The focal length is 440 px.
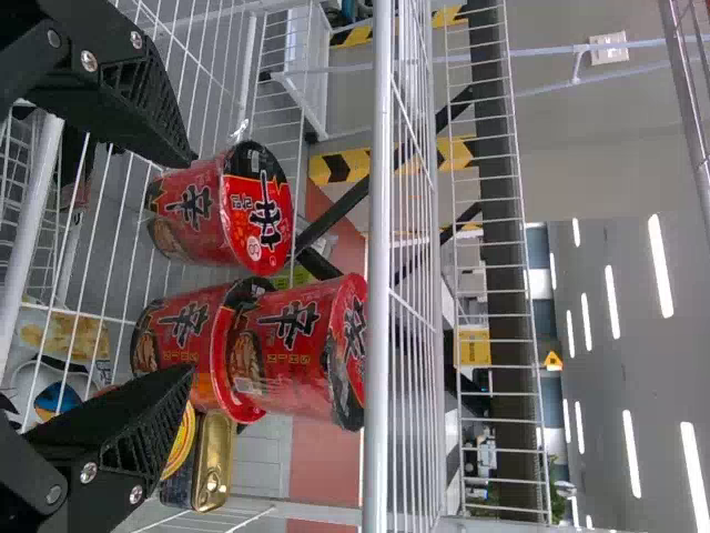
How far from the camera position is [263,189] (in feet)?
1.488

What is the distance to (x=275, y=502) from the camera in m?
0.470

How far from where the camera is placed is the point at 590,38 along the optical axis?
1588 mm

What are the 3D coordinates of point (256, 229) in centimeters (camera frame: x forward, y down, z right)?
(44.0, -3.5, -10.4)

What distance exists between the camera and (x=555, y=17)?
1646 mm

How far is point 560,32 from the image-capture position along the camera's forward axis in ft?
5.341

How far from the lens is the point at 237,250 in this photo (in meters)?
0.413

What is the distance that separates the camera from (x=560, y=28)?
5.354ft

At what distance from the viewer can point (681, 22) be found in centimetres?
48.6

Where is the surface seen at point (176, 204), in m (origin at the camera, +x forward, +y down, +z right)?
(0.424, -0.058, -0.178)

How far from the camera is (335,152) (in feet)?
5.851

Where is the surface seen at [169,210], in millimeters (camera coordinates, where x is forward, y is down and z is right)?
(429, -53, -188)
